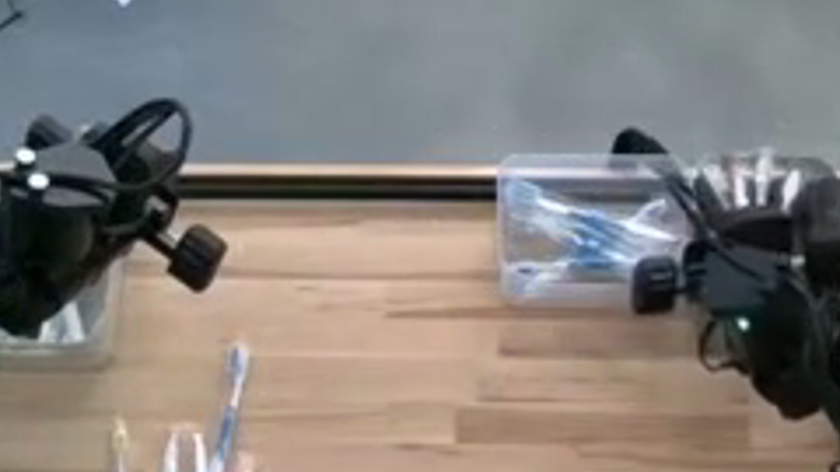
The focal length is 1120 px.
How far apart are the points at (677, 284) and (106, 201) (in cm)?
46.9
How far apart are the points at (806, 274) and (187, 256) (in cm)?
52.0
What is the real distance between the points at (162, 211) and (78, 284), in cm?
9.5
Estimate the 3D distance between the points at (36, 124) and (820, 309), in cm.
62.2
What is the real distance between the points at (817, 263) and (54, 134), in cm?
63.5
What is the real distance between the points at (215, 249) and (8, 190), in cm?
18.0
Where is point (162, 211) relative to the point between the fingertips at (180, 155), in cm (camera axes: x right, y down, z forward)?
0.0, 5.8, -7.4
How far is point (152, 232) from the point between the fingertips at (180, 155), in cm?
9.9
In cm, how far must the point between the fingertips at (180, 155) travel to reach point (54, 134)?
11.8
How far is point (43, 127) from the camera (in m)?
0.87
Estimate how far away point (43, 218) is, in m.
0.75
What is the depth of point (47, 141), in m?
0.87
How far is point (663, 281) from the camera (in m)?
0.93
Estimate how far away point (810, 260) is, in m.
0.94
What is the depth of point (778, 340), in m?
0.83
